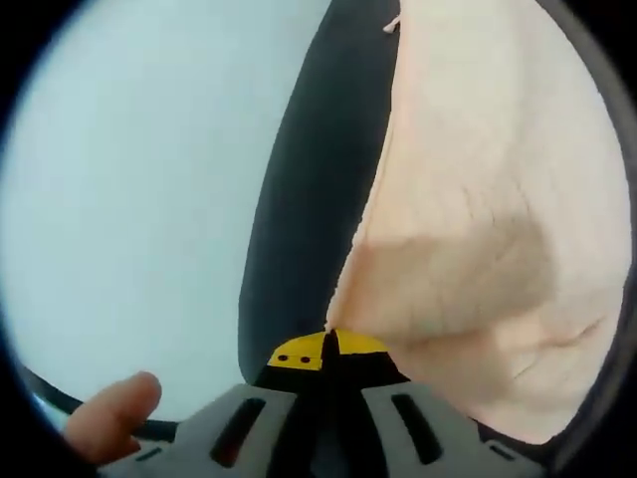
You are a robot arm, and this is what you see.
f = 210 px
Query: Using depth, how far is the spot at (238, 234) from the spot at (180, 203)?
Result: 11.4 cm
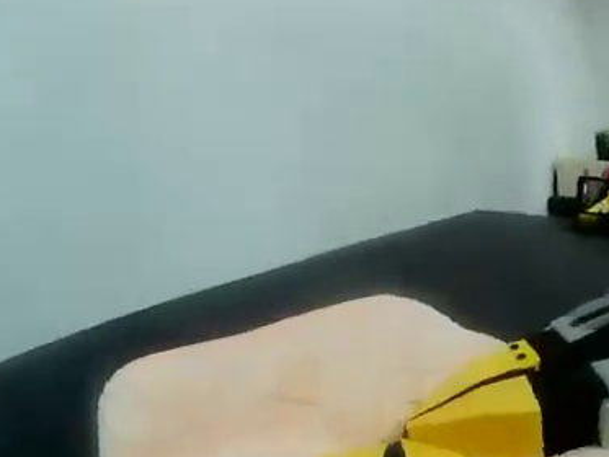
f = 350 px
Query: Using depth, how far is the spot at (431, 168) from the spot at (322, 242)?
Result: 28.5 cm
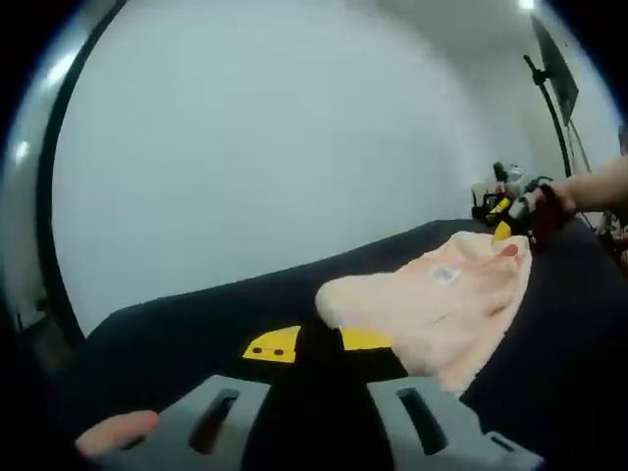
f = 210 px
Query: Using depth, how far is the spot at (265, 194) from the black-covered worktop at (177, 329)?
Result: 34.9 cm
